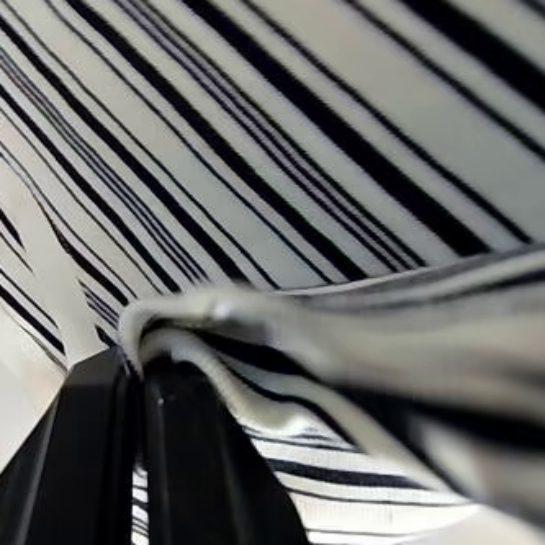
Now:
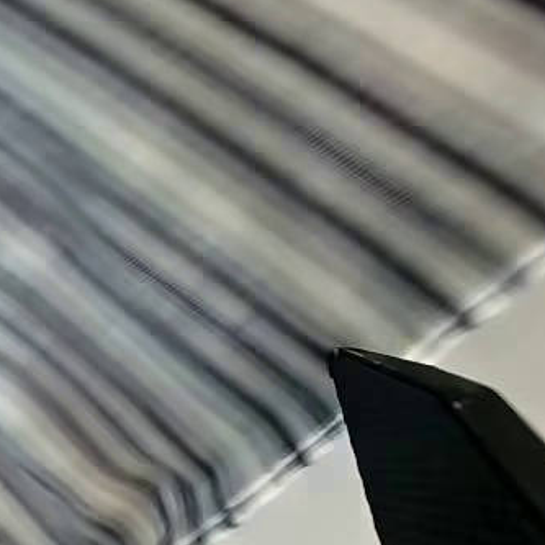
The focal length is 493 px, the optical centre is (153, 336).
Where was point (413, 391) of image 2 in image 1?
on the gripper
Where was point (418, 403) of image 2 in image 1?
on the gripper
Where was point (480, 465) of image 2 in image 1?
on the gripper
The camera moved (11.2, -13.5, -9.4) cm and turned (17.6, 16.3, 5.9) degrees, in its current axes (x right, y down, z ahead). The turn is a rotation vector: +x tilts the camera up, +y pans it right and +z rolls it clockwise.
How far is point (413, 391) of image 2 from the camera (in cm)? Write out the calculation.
Same point in image 1: it moves with the camera, so can't triangulate
Depth by eye ≈ 7.2 cm
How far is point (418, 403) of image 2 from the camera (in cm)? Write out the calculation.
Same point in image 1: it moves with the camera, so can't triangulate
Depth by eye ≈ 7.1 cm
